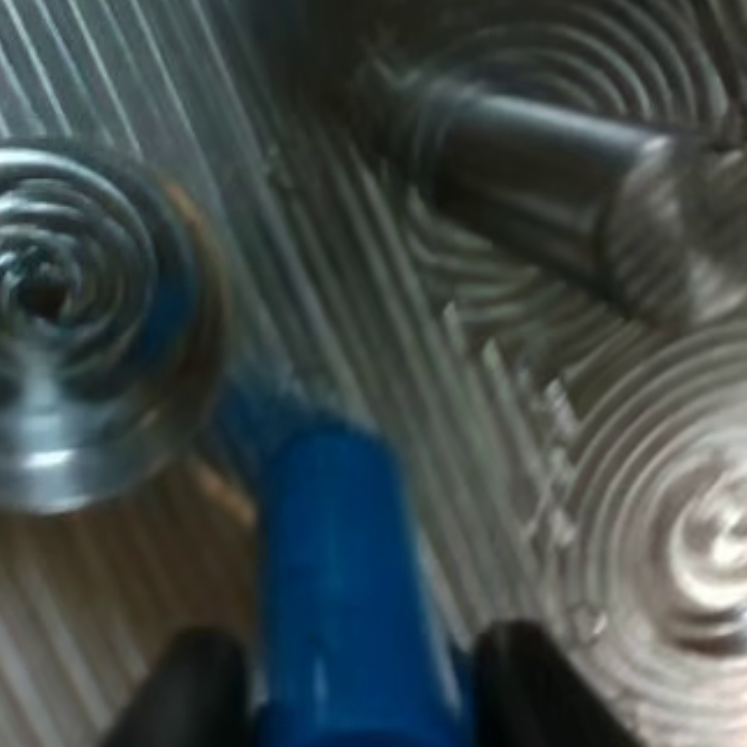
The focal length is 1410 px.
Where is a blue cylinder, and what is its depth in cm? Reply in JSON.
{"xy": [365, 692], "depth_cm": 9.7}
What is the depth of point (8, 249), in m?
0.154
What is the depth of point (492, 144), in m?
0.147
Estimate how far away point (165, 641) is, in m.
0.165
